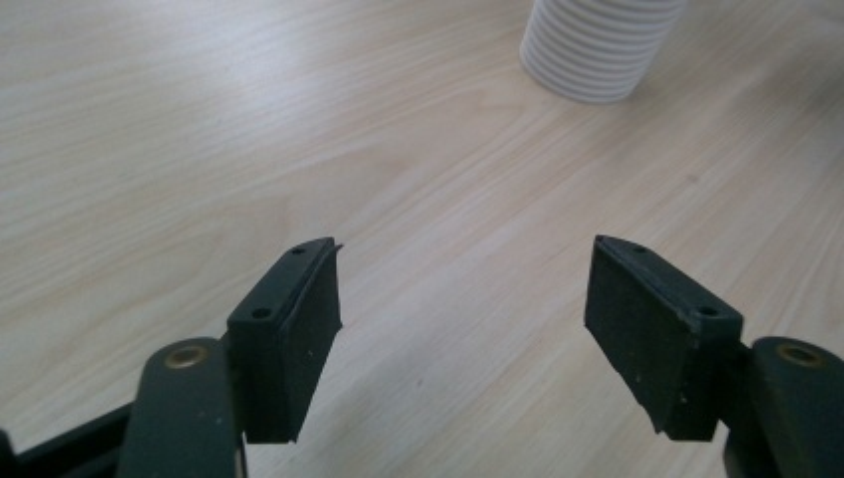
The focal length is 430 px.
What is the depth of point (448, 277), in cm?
17.1
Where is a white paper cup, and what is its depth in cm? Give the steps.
Position in the image: (594, 38)
Opposite edges: (522, 51), (655, 51)
Size in pixels = 655 − 522 = 133 px
Physical size ≈ 7.0 cm
Depth = focal length × physical size ÷ size in pixels = 430 × 7.0 ÷ 133 = 22.6 cm
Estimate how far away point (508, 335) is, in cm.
16.0
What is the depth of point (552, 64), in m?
0.236
